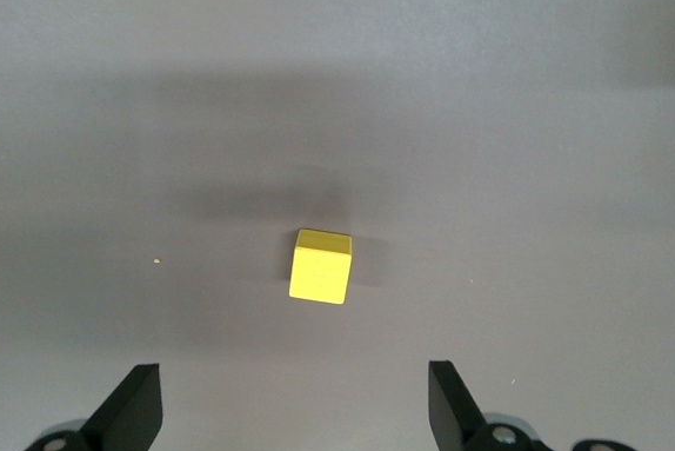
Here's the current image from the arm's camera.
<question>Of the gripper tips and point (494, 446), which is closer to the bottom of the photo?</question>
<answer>point (494, 446)</answer>
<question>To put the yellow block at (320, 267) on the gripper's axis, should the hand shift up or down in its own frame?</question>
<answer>down</answer>
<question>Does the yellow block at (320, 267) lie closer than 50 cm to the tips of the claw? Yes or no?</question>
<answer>yes</answer>
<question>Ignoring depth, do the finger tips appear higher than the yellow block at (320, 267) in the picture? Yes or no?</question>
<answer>no</answer>
